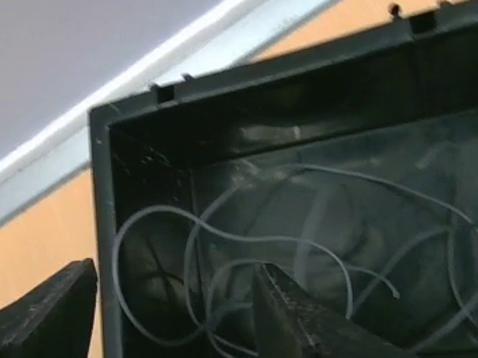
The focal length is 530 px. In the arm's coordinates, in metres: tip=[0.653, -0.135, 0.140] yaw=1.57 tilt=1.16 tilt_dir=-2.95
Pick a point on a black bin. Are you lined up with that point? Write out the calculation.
Black bin: pixel (297, 70)
Where the gripper would land if lowered straight down: (275, 295)
Offset right in the image ≈ 0.033 m
Offset up in the image ≈ 0.067 m
Image right, in the arm's axes = (cos(yaw), sin(yaw)) = (cos(1.57), sin(1.57)) = (0.001, 1.000)
Image up, in the arm's axes = (-sin(yaw), cos(yaw)) = (-1.000, 0.001)
Move = offset right · image right + offset up · image up = 0.033 · (0.001, 1.000) + 0.067 · (-1.000, 0.001) = (-0.067, 0.033) m
Goal = tip + move = (0.653, -0.135) + (-0.067, 0.033) = (0.586, -0.102) m
Distance to move = √((-0.067)² + 0.033²) = 0.075 m
Lined up (within 0.02 m)? 0.075 ≥ 0.02, so no
